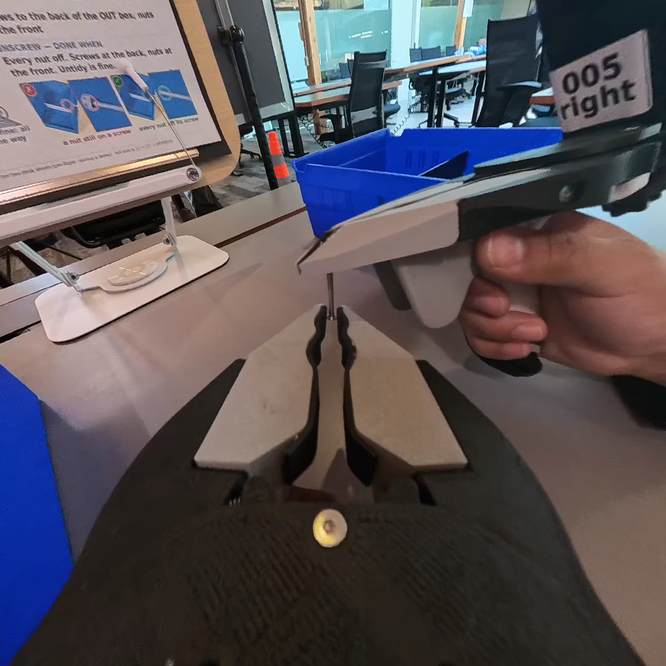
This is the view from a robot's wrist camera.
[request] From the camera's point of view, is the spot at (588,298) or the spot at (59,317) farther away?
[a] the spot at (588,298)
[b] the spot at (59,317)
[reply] [b]
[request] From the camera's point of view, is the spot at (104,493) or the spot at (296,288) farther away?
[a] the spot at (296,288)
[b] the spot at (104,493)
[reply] [a]
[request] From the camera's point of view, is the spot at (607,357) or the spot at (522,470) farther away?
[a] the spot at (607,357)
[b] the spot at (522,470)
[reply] [a]
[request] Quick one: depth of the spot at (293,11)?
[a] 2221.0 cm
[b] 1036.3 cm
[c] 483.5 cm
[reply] [c]
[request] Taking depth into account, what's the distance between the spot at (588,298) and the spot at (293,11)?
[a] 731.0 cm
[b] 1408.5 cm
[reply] [a]
